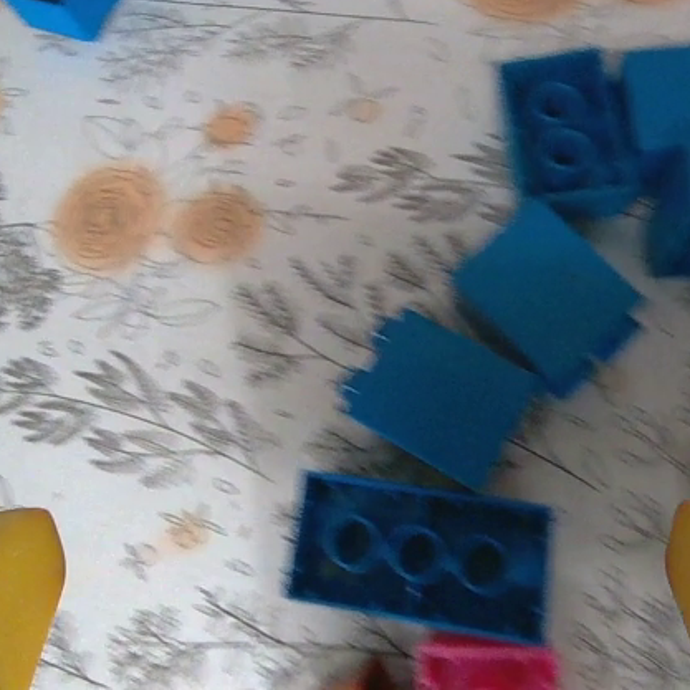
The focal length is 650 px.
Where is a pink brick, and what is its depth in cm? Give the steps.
Pixel: (485, 666)
Opposite edges: (416, 660), (556, 660)
Size in the image = 556 - 416 = 140 px
Actual size ≈ 3.2 cm
Distance from the camera = focal length × actual size / size in the image = 650 × 3.2 / 140 = 14.9 cm
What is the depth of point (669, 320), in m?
0.186
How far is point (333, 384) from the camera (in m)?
0.197
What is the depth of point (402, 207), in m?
0.211
